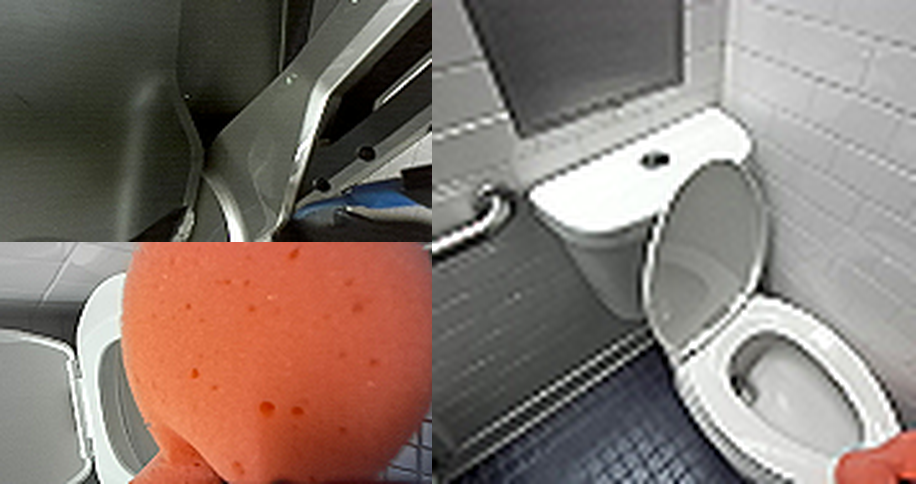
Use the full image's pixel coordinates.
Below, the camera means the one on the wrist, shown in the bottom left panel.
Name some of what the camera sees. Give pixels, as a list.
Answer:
- sponge (276, 359)
- seat (96, 338)

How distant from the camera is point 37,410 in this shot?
1.533 ft

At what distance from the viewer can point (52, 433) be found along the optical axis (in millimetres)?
465

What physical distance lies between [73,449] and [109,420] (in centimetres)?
11.1

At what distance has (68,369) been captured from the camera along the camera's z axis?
0.485 metres

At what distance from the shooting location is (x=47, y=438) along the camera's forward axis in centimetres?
46.0

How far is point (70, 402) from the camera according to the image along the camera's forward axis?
0.482m

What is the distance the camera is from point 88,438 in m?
0.467

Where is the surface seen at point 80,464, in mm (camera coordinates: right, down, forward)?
(-265, 205, 460)

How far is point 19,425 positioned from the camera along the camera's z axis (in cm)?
45.4

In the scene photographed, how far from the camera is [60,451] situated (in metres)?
0.460

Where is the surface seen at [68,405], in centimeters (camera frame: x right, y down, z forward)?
(-30.5, 8.7, 48.1)
